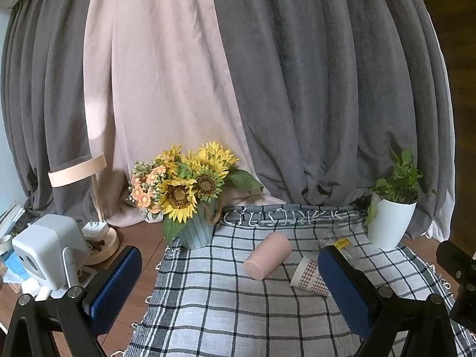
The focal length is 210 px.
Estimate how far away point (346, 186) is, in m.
0.579
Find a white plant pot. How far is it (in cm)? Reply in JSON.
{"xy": [387, 229], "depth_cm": 45.3}
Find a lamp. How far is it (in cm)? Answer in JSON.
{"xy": [81, 168], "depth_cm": 43.0}
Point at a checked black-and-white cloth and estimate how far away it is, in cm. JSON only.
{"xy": [217, 333], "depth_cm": 32.6}
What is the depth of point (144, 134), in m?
0.569
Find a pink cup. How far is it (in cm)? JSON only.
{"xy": [273, 249], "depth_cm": 46.7}
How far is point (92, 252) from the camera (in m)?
0.505
